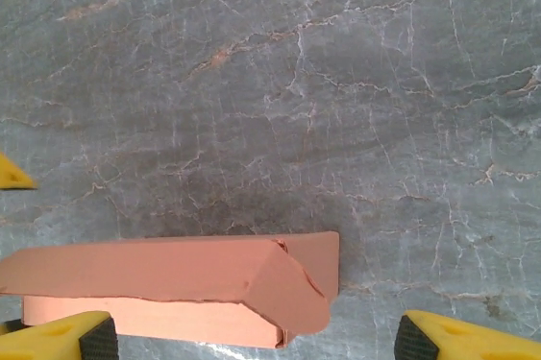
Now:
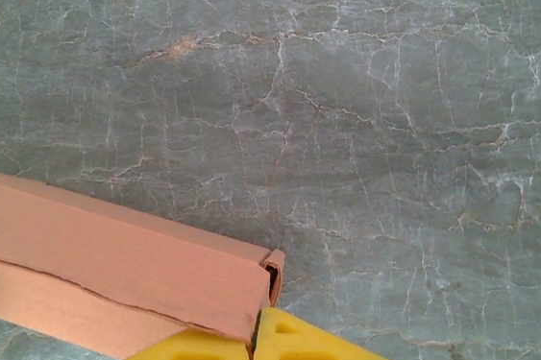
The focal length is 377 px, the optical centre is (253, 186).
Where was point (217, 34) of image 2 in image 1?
[247, 38]
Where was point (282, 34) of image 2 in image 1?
[300, 25]
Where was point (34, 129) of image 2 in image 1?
[124, 140]
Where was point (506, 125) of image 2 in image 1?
[538, 67]
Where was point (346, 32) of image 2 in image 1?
[358, 9]
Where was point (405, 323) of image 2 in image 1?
[435, 276]
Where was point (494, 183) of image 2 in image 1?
[526, 131]
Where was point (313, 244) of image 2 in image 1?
[342, 209]
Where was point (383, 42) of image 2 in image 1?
[395, 11]
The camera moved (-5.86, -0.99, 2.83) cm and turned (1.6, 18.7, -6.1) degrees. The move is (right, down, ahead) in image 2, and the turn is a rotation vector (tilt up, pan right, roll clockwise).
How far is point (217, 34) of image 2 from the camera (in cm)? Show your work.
Match in image 1: (247, 38)
Lens distortion: small
Corrected for the turn = (247, 38) rotated by (-1.6, -18.7, 6.1) degrees = (136, 36)
Disparity in x = 136 − 217 = -81 px
Pixels from centre = 136 − 253 = -117 px
Depth = (focal length × move right − pixels from centre × move ahead) / disparity = (377 × (-5.86) − (-117) × 2.83) / (-81) = (-2209.22 − (-331.11)) / (-81) = -1878.11 / (-81) = 23.2 cm
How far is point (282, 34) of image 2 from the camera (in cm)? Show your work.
Match in image 1: (300, 25)
Lens distortion: small
Corrected for the turn = (300, 25) rotated by (-1.6, -18.7, 6.1) degrees = (192, 36)
Disparity in x = 192 − 282 = -90 px
Pixels from centre = 192 − 253 = -61 px
Depth = (focal length × move right − pixels from centre × move ahead) / disparity = (377 × (-5.86) − (-61) × 2.83) / (-90) = (-2209.22 − (-172.63)) / (-90) = -2036.59 / (-90) = 22.6 cm
